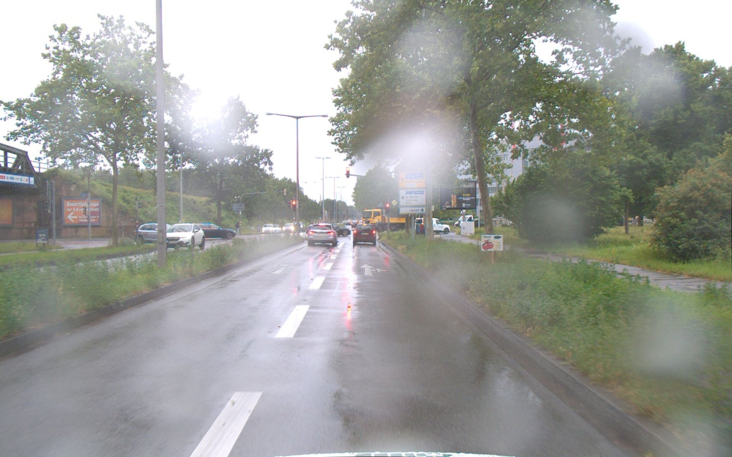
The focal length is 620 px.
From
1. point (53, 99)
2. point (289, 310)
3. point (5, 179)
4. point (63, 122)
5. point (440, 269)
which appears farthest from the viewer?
point (5, 179)

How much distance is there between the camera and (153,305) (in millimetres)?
11492

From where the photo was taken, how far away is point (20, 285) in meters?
7.99

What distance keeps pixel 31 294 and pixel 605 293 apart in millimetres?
7642

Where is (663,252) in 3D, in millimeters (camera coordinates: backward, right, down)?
(-23044, 10901, 995)

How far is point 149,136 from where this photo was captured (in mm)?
38409

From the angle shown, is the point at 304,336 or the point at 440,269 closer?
the point at 304,336

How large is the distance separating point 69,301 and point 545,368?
6.84 metres

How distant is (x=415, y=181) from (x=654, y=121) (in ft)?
120

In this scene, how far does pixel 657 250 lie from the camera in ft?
76.8

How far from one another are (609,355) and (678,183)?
62.3 ft

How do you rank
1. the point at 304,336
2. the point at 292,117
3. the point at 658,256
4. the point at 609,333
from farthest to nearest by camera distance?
the point at 292,117
the point at 658,256
the point at 304,336
the point at 609,333

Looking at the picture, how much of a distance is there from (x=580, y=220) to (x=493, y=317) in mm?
28256

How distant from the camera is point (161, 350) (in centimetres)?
744

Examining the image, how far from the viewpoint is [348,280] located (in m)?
44.6

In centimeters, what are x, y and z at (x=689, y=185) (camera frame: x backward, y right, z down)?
(-2173, 1119, -132)

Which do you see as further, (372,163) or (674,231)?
(372,163)

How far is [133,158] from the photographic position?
39360 millimetres

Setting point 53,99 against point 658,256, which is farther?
point 53,99

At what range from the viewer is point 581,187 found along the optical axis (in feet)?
111

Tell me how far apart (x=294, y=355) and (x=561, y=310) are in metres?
3.61

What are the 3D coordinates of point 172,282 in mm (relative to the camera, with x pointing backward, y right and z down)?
(-13715, -4441, 1223)

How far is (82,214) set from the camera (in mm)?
66090
